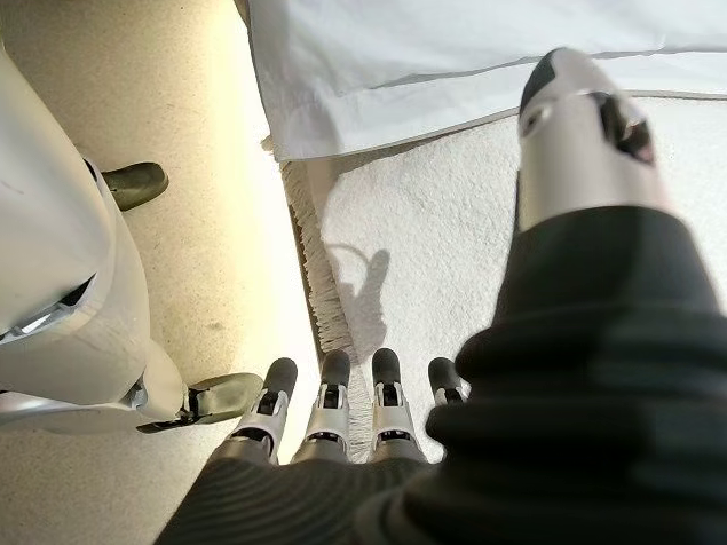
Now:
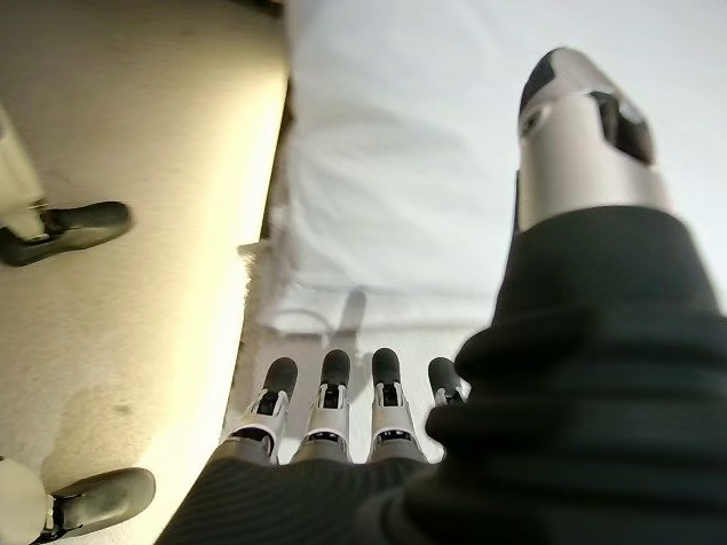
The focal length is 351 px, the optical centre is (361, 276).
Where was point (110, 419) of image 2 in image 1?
[208, 336]
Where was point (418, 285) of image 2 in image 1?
[455, 83]
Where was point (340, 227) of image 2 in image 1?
[363, 58]
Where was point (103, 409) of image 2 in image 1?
[199, 329]
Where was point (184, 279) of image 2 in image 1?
[221, 206]
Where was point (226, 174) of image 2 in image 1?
[218, 95]
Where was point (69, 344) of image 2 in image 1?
[147, 286]
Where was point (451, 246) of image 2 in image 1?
[476, 37]
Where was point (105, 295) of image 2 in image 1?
[160, 238]
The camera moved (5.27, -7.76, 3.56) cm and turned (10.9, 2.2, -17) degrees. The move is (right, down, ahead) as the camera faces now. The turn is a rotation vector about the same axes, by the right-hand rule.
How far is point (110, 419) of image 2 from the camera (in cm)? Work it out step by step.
In image 1: (208, 336)
Lens distortion: small
With the camera's turn undone = (208, 336) rotated by (-10.9, -2.2, 17) degrees = (164, 355)
Parallax in y = 355 - 419 = -64 px
Pixels from centre = 355 - 276 = 79 px
Depth = (focal length * move down - pixels from centre * move ahead) / parallax = (351 * (-7.76) - 79 * 3.56) / (-64) = (-2723.76 - 281.24) / (-64) = -3005 / (-64) = 47.0 cm
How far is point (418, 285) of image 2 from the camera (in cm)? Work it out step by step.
In image 1: (455, 83)
Lens distortion: small
With the camera's turn undone = (455, 83) rotated by (-10.9, -2.2, 17) degrees = (473, 193)
Parallax in y = 193 - 285 = -92 px
Pixels from centre = 193 - 276 = -83 px
Depth = (focal length * move down - pixels from centre * move ahead) / parallax = (351 * (-7.76) - (-83) * 3.56) / (-92) = (-2723.76 - (-295.48)) / (-92) = -2428.28 / (-92) = 26.4 cm
